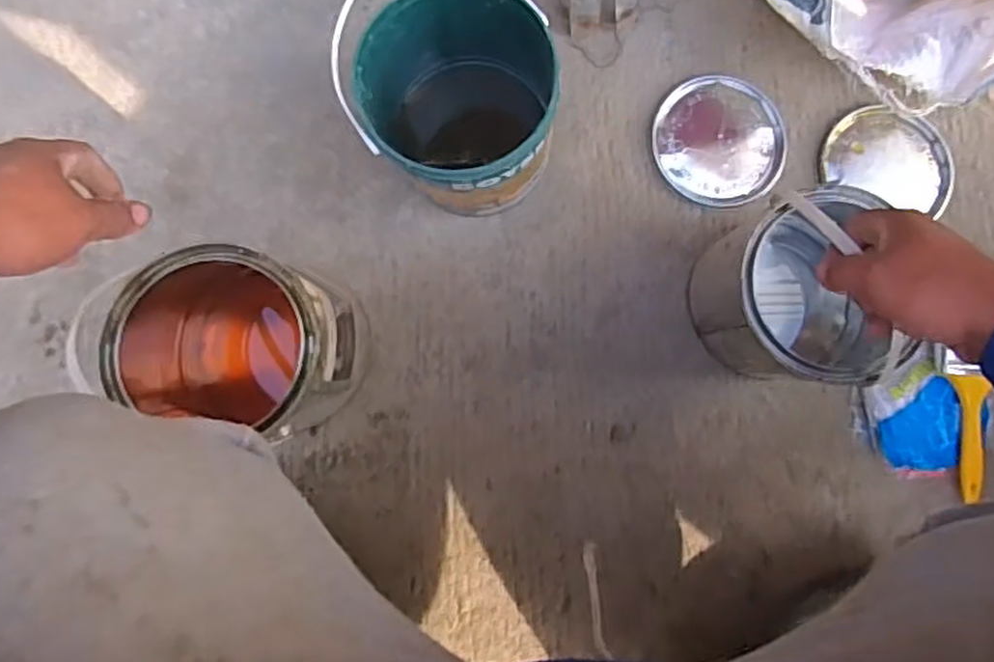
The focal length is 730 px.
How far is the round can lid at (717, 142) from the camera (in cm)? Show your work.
Endpoints: (650, 142), (785, 142)
Real span ≈ 15.3 cm
Apparent span = 785 − 650 = 135 px
Distance = focal length × real span / apparent span = 730 × 15.3 / 135 = 82.7 cm
